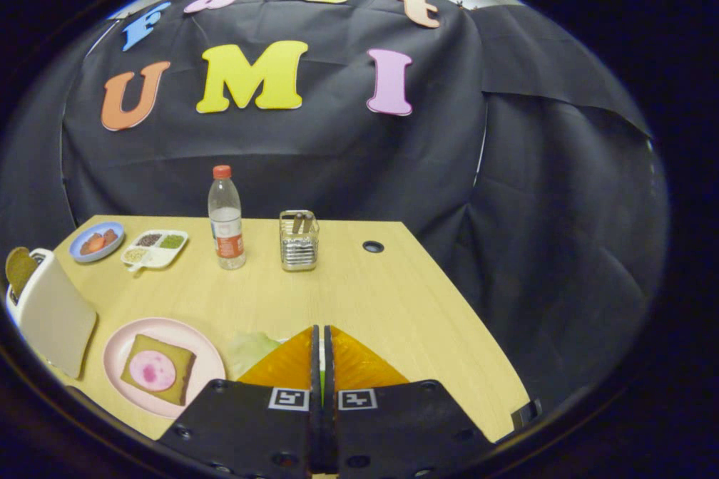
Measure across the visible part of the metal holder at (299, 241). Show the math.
Real size ≈ 7.4 cm
Edge pixels: (280, 240), (317, 240)
Size in pixels = 317 - 280 = 37 px
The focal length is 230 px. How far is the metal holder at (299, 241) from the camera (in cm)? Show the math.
Depth = focal length · real size / size in pixels = 230 · 7.4 / 37 = 46.0 cm
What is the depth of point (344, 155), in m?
0.749
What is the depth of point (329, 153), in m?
0.738
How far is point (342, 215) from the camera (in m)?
0.864
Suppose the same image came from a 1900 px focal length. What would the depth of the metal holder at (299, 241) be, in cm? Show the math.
Depth = focal length · real size / size in pixels = 1900 · 7.4 / 37 = 380.0 cm
